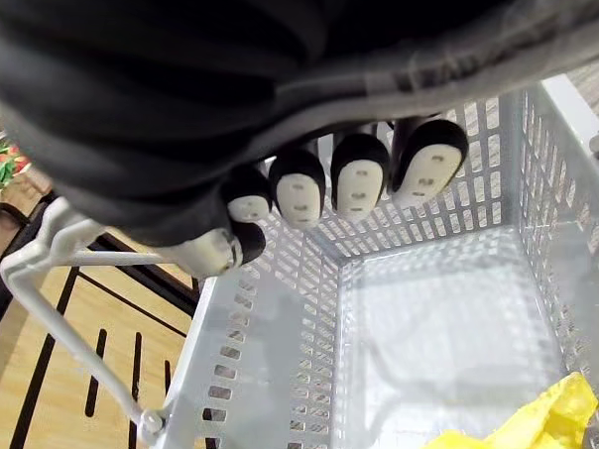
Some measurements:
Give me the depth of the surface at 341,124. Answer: Around 6.9 centimeters.
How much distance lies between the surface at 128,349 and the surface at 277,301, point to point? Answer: Approximately 58.8 centimeters.
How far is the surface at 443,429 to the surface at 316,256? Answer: Looks like 20.6 centimeters.
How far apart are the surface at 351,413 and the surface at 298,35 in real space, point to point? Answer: Somewhere around 33.8 centimeters.
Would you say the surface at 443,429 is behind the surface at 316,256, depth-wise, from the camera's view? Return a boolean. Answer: false
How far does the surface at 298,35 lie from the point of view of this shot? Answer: Looks like 5.1 centimeters.
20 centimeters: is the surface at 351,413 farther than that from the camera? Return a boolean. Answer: true
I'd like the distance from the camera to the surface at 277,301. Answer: 27.3 centimeters from the camera.
